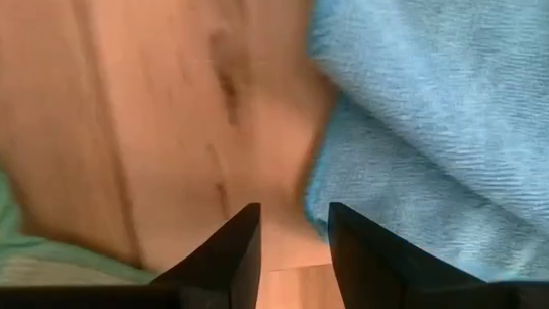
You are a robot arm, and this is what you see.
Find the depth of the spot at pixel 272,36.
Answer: About 10.9 cm.
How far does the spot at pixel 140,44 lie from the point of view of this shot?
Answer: Approximately 10.4 cm.
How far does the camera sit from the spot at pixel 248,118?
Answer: 11.3 cm from the camera.
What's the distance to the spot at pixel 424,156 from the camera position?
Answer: Approximately 12.1 cm.
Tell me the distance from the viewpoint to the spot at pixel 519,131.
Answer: Roughly 11.8 cm from the viewpoint.
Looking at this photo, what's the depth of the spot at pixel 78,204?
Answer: Close to 11.0 cm.
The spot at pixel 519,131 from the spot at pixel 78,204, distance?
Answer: Roughly 15.7 cm in a straight line.
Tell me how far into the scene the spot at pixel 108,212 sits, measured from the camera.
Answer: The depth is 11.2 cm.
